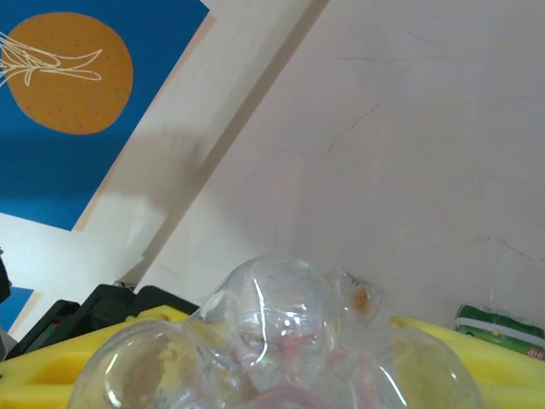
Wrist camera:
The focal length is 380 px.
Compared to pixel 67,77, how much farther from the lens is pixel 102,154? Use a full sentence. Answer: Measured from the camera, pixel 102,154 sits behind pixel 67,77 by 0.078 m.
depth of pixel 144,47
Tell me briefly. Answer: The camera depth at pixel 144,47 is 0.526 m.
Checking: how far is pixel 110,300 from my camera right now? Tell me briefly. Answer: The distance from the camera to pixel 110,300 is 0.177 m.
